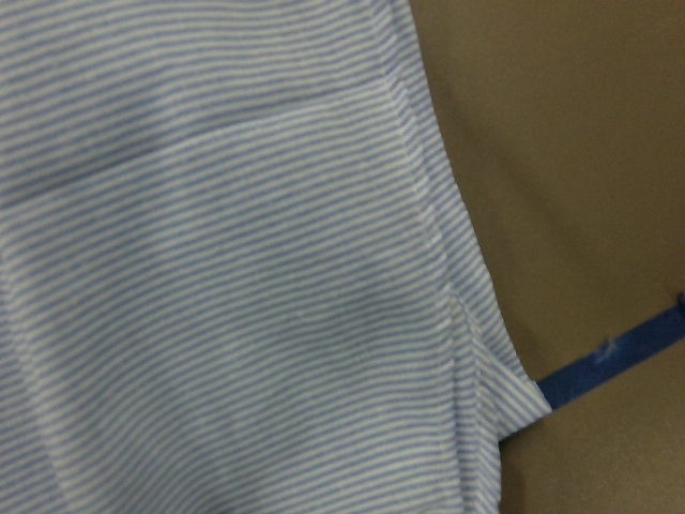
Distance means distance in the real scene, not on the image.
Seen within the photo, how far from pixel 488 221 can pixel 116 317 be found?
0.348 feet

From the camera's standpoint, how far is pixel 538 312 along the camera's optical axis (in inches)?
5.82

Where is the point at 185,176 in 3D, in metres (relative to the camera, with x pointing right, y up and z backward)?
(-0.040, 0.020, -0.124)

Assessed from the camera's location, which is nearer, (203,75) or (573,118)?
(203,75)

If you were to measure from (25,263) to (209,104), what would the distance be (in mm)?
58

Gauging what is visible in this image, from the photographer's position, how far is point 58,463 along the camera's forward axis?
12.0cm

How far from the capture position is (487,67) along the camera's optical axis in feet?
0.487

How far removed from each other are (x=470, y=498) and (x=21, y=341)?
4.92 inches

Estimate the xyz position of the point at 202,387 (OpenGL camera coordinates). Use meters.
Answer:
(-0.037, -0.035, -0.131)

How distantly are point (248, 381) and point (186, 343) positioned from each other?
1.9cm

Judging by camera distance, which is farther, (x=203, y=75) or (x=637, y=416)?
(x=637, y=416)

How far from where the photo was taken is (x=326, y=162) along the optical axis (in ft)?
0.434

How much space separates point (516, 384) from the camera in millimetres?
143

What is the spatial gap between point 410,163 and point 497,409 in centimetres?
7.5

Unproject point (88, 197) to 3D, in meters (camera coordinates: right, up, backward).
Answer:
(-0.061, 0.014, -0.118)

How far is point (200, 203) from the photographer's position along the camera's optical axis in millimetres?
126

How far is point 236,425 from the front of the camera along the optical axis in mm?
133

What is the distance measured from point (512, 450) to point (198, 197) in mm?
115

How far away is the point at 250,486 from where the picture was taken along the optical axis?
0.136 metres

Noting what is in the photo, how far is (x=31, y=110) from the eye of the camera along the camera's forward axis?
0.112 meters
